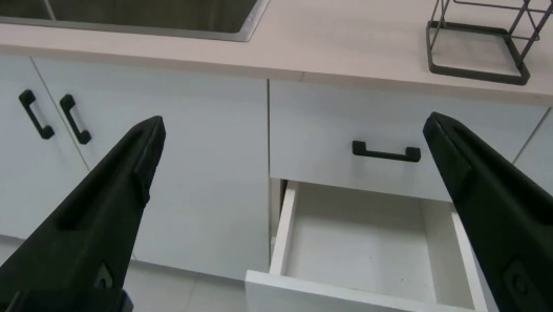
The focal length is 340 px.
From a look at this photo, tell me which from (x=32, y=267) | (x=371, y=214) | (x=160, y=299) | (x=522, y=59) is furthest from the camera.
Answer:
(x=160, y=299)

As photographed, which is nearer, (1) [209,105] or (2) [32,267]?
(2) [32,267]

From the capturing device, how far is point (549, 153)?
0.488 metres

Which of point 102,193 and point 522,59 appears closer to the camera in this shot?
point 102,193

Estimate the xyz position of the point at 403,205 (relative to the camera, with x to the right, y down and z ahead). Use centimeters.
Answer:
(28.6, 11.2, 78.4)

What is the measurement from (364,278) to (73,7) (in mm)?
984

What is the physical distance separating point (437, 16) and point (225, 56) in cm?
38.2

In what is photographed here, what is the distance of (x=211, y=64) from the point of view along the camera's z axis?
45.8cm

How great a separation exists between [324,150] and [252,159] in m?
0.125

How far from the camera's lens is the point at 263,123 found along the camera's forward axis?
531 mm

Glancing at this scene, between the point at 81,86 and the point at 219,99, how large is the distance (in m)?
0.231

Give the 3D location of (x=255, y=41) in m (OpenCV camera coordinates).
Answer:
(-0.031, -0.169, 0.504)

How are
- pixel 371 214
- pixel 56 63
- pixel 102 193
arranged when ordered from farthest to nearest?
pixel 371 214, pixel 56 63, pixel 102 193

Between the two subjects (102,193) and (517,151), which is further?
(517,151)

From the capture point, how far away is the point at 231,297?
949 mm

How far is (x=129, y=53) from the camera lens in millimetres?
474

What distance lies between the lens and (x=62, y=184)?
0.739 metres

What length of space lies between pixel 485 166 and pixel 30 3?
1.106 m

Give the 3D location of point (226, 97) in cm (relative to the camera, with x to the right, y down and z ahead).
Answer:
(-7.5, -8.7, 50.7)

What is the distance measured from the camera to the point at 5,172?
0.750 m

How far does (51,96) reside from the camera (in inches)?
22.40

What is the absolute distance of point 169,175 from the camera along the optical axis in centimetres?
65.5

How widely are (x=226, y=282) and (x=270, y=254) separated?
0.831ft
